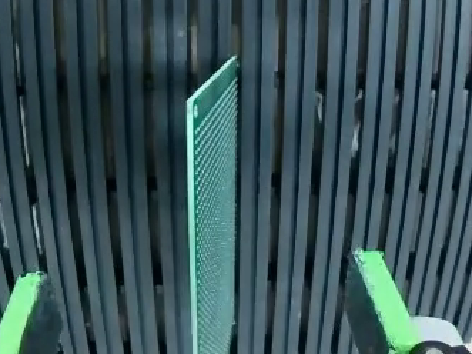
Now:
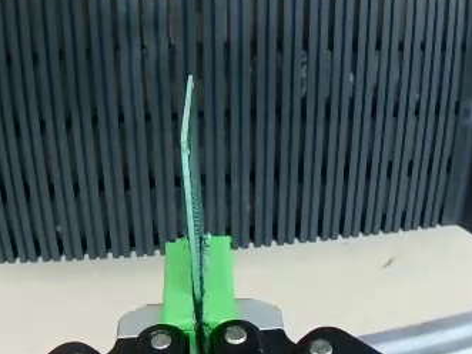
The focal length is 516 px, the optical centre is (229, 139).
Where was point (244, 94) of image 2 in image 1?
[303, 154]
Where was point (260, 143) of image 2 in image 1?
[323, 226]
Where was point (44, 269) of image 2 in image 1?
out of view
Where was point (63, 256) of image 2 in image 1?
out of view
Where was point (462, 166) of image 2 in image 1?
out of view
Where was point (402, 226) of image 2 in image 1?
out of view
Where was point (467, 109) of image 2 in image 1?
out of view
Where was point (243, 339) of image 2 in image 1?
on the gripper
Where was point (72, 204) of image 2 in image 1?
hidden
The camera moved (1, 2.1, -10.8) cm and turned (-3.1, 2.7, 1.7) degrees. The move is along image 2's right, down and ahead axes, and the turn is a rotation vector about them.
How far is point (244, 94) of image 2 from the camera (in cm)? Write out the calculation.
Match in image 1: (303, 154)
Lens distortion: small
Without the rotation = (303, 154) rotated by (3.1, -2.7, -1.7) degrees = (278, 124)
Shift in x = 278 - 244 = 34 px
Pixels from centre = 278 - 229 = 49 px
Depth = (focal length * move right - pixels from centre * move ahead) / shift = (516 * 1 - 49 * (-10.8)) / 34 = (516 - (-529.2)) / 34 = 1045.2 / 34 = 30.7 cm
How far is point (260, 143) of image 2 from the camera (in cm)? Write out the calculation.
Match in image 1: (323, 226)
Lens distortion: small
Without the rotation = (323, 226) rotated by (3.1, -2.7, -1.7) degrees = (300, 195)
Shift in y = 195 - 143 = 52 px
Pixels from centre = 195 - 139 = 56 px
Depth = (focal length * move down - pixels from centre * move ahead) / shift = (516 * 2.1 - 56 * (-10.8)) / 52 = (1083.6 - (-604.8)) / 52 = 1688.4 / 52 = 32.5 cm
